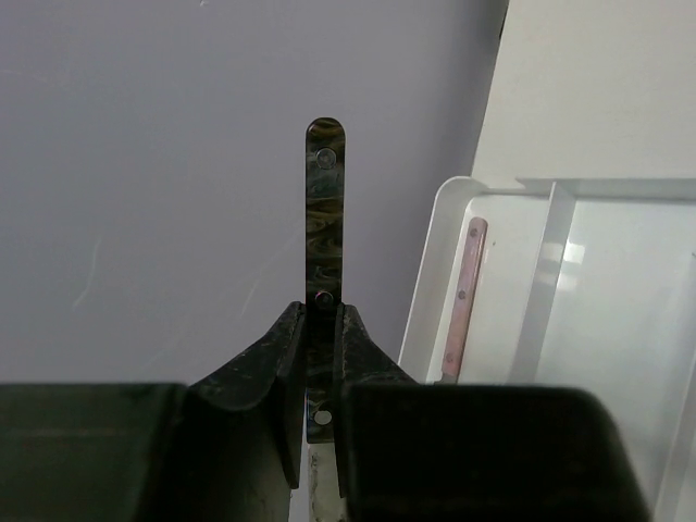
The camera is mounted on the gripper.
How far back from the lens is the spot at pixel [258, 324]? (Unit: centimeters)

28.0 centimeters

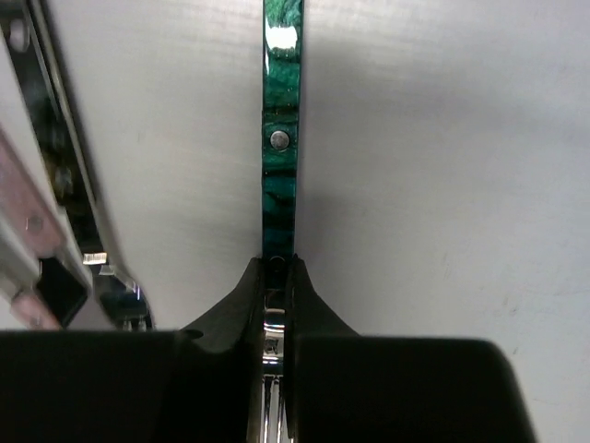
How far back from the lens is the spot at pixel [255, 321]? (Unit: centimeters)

8.9 centimeters

